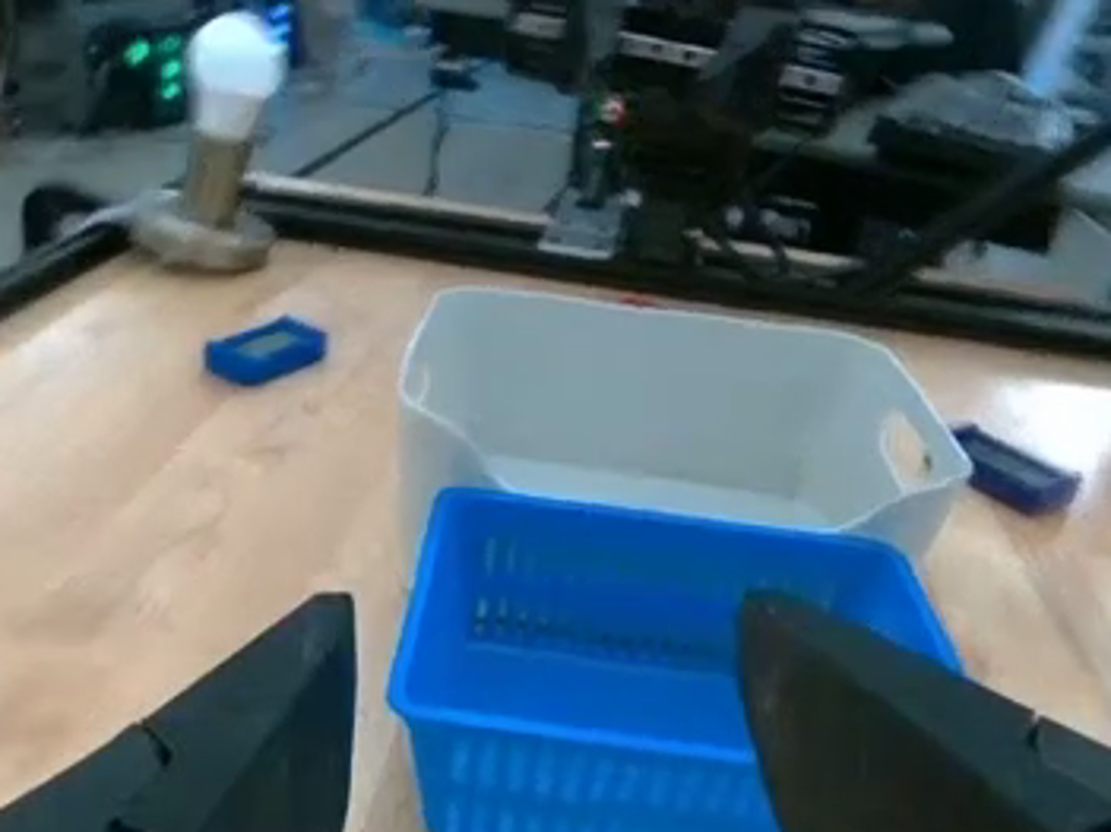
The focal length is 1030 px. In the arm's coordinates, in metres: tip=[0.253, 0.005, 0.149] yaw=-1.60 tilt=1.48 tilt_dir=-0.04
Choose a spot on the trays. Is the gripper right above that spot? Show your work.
Trays: at (647, 672)
Spot straight below the gripper: below the picture
Error right in the picture ≈ 0.069 m
Error up in the picture ≈ 0.192 m
Picture right, in the arm's axes = (cos(yaw), sin(yaw)) = (cos(-1.60), sin(-1.60)) = (-0.029, -1.000)
Picture up, in the arm's axes = (-sin(yaw), cos(yaw)) = (1.000, -0.029)
Move = error right × picture right + error up × picture up = 0.069 × (-0.029, -1.000) + 0.192 × (1.000, -0.029) = (0.190, -0.075) m
Goal = tip + move = (0.253, 0.005) + (0.190, -0.075) = (0.443, -0.070) m
Distance to move = √(0.190² + (-0.075)²) = 0.204 m
Lined up (within 0.02 m)? 0.204 ≥ 0.02, so no
